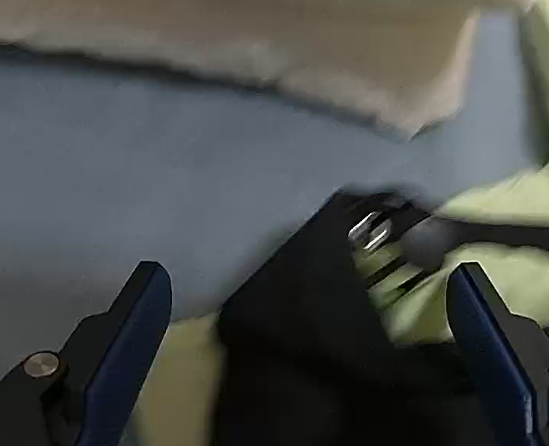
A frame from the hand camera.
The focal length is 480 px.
Query: How far back from the lens is point (515,407)?
Result: 67 millimetres.
Query: Which of these two is further from the camera: point (185,203), point (492,57)?
Result: Point (492,57).
Query: For point (441,153) and point (104,367), which is farther from the camera?
Result: Point (441,153).
